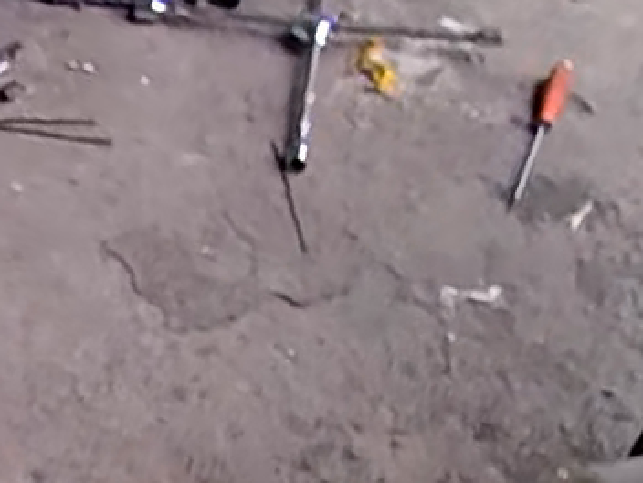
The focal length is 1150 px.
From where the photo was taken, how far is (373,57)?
1701 millimetres

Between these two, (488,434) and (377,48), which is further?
(377,48)

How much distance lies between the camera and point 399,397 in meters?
1.299

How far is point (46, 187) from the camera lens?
150.2cm

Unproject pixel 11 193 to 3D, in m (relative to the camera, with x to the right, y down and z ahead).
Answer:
(-0.402, -0.063, 1.472)

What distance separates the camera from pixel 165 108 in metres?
1.642

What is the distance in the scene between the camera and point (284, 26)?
1.743 meters

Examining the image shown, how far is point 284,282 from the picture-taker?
55.28 inches

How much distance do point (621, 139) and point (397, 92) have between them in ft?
1.050

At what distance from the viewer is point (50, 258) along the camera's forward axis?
4.701ft

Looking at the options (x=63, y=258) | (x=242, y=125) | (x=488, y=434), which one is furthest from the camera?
(x=242, y=125)

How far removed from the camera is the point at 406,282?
1413 millimetres

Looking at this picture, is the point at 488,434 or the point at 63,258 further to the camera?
the point at 63,258

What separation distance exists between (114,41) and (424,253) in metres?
0.614

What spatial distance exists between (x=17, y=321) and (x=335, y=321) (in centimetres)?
38.2

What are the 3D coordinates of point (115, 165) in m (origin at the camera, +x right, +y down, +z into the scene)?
(-0.274, -0.101, 1.517)

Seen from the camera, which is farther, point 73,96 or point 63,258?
point 73,96

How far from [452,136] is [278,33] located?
0.338m

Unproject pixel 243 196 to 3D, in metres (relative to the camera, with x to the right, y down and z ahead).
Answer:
(-0.103, -0.059, 1.511)

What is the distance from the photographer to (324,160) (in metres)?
1.575

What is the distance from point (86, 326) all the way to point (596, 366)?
595mm

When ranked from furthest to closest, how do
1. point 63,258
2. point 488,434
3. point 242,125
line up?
point 242,125 → point 63,258 → point 488,434

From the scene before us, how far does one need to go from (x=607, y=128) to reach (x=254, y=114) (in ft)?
1.622
